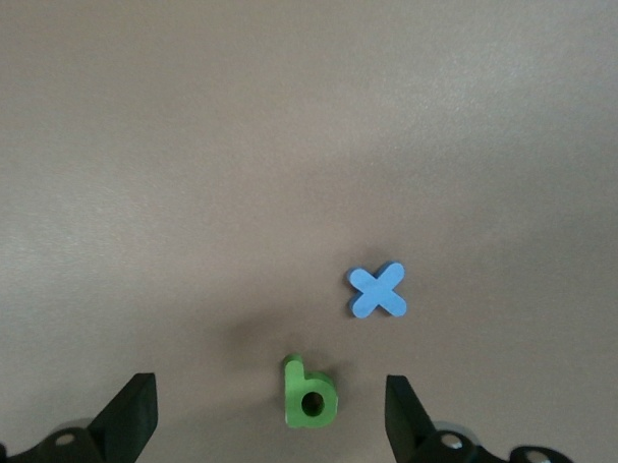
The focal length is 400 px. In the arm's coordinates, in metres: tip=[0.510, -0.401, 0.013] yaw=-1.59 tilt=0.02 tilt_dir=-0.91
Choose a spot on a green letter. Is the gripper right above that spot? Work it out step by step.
Green letter: at (310, 391)
Where the gripper would land: (272, 379)
Gap right in the image ≈ 0.017 m
Gap up in the image ≈ -0.003 m
Image right, in the arm's axes = (cos(yaw), sin(yaw)) = (cos(-1.59), sin(-1.59)) = (-0.019, -1.000)
Image up, in the arm's axes = (-sin(yaw), cos(yaw)) = (1.000, -0.019)
Move = gap right · image right + gap up · image up = 0.017 · (-0.019, -1.000) + (-0.003) · (1.000, -0.019) = (-0.003, -0.017) m
Goal = tip + move = (0.510, -0.401) + (-0.003, -0.017) = (0.507, -0.418) m
Length of the move = √((-0.003)² + (-0.017)²) = 0.017 m
Lined up (within 0.02 m)? 0.017 < 0.02, so yes
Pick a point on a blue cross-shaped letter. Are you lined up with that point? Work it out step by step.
Blue cross-shaped letter: at (379, 291)
Where the gripper would land: (272, 379)
Gap right in the image ≈ 0.048 m
Gap up in the image ≈ 0.042 m
Image right, in the arm's axes = (cos(yaw), sin(yaw)) = (cos(-1.59), sin(-1.59)) = (-0.019, -1.000)
Image up, in the arm's axes = (-sin(yaw), cos(yaw)) = (1.000, -0.019)
Move = gap right · image right + gap up · image up = 0.048 · (-0.019, -1.000) + 0.042 · (1.000, -0.019) = (0.041, -0.049) m
Goal = tip + move = (0.510, -0.401) + (0.041, -0.049) = (0.551, -0.450) m
Length of the move = √(0.041² + (-0.049)²) = 0.064 m
Lined up (within 0.02 m)? 0.064 ≥ 0.02, so no
